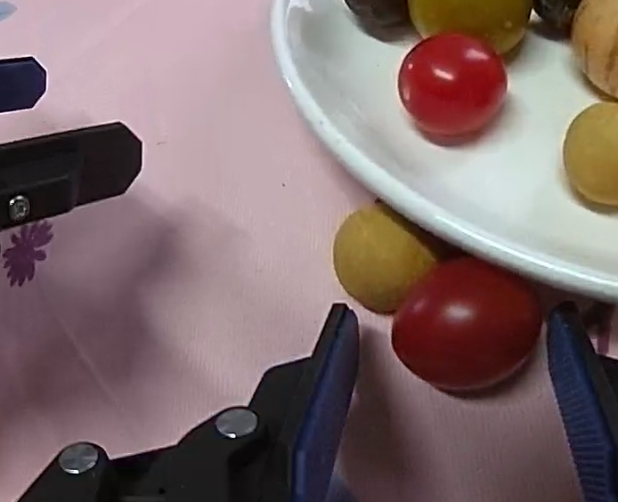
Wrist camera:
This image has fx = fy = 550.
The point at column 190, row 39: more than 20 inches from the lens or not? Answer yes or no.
no
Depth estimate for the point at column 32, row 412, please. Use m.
0.151 metres
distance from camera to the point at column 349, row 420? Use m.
0.126 metres
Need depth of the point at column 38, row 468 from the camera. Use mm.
141 millimetres
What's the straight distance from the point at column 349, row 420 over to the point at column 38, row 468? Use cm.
9.7 centimetres
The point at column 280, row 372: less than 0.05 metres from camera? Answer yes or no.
no
